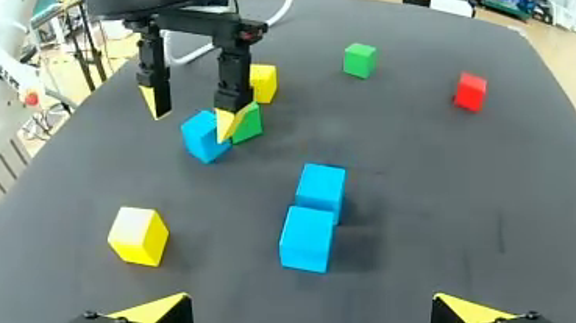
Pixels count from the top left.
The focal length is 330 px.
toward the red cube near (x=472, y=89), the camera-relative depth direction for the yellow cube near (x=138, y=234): farther
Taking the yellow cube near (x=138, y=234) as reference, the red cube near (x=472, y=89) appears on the right side in the photo.
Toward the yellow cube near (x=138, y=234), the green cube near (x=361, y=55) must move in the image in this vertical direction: down.
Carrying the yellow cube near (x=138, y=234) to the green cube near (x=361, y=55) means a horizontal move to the right in the frame.
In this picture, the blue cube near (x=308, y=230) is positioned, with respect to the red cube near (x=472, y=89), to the left.
